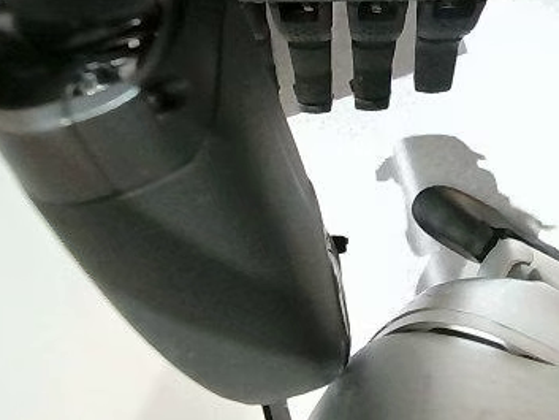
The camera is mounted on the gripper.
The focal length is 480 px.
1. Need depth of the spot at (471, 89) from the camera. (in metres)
0.609
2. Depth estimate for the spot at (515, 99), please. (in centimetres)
58.3
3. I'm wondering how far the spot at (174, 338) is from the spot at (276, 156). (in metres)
0.031
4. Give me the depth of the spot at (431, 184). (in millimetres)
633
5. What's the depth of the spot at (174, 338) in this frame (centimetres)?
7.3
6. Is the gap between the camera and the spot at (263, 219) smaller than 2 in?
no
